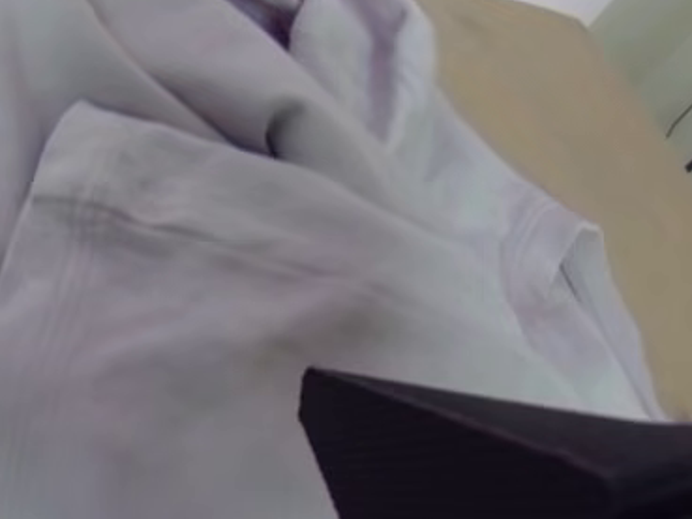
Looking through the camera, pixel (323, 201) is about 6 inches away.
In this photo, of pixel (304, 40) and pixel (30, 270), the one closer to the camera is pixel (30, 270).
The camera is separated from pixel (462, 51) by 15 inches.
The depth of pixel (2, 240) is 6 inches.
From the lens, pixel (175, 192) is about 6 inches away.
From the lens, pixel (499, 100) is about 14 inches away.
